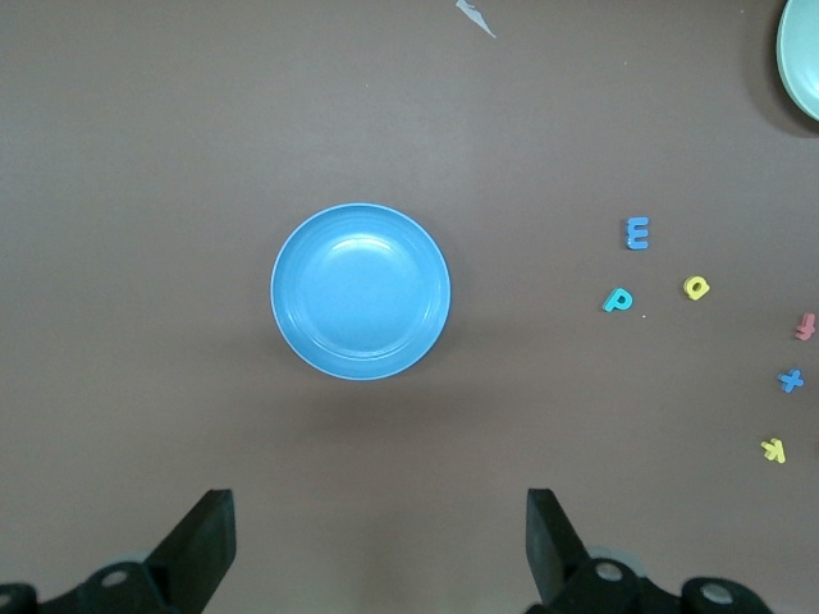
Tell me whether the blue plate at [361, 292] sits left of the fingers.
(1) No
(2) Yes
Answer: (2)
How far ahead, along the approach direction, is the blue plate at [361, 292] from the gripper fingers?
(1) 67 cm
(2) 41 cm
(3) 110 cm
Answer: (2)
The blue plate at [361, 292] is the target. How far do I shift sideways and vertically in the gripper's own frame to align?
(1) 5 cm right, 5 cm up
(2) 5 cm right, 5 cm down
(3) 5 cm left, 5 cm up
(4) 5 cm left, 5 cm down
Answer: (3)
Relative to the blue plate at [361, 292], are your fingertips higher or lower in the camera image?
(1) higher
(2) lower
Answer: (2)
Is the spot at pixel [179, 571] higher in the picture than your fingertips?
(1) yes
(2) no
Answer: (2)
